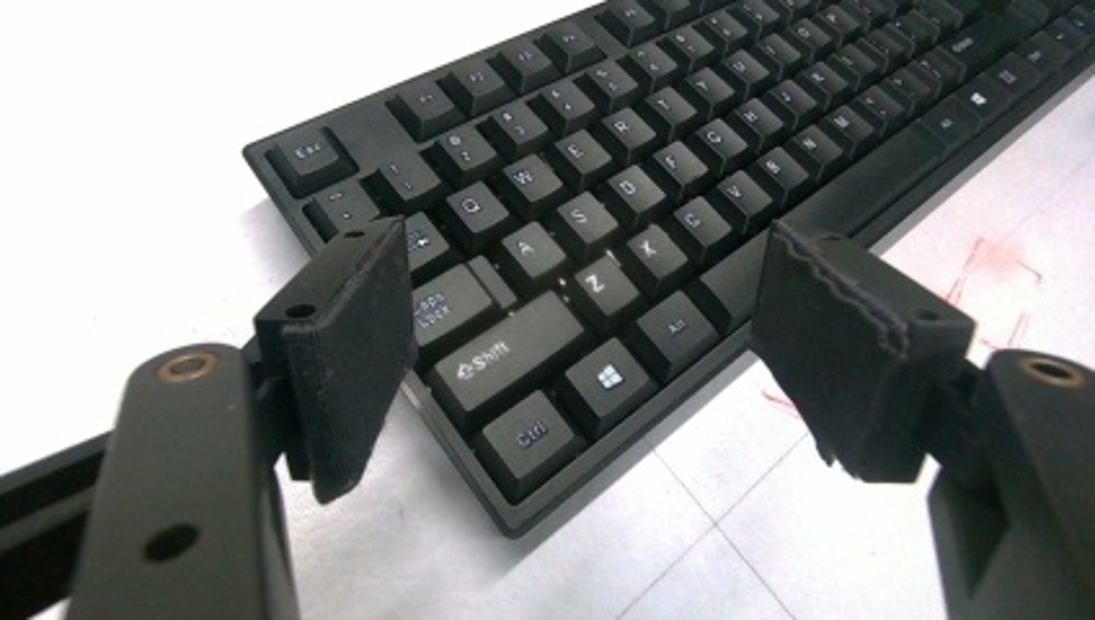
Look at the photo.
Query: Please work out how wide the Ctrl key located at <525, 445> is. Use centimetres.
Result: Close to 2.0 cm.
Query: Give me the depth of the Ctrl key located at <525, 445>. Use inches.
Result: Maybe 4.9 in.
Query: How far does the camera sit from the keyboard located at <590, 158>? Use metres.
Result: It's roughly 0.164 m from the lens.
